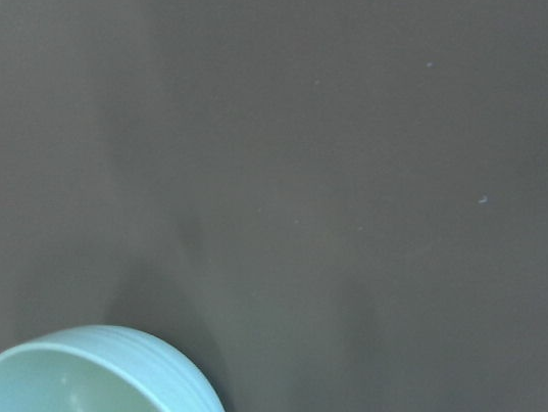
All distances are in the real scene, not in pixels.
how far apart the point at (232,161) and the point at (188,333) Answer: ~9.5cm
Can you tell how far the point at (189,265) is from the camera? Answer: ~23.4cm
between the point at (17,154) and the point at (232,161) which is further from camera Answer: the point at (17,154)
The point at (5,60) — depth? Answer: ~24.1cm
So how far away from us is the point at (188,333) in this picture? Answer: ~24.5cm
How far off is the point at (536,276) from whoever took this picture? Answer: ~18.0cm
Does the point at (427,180) fall at a range of less than 9cm from the camera? Answer: nope
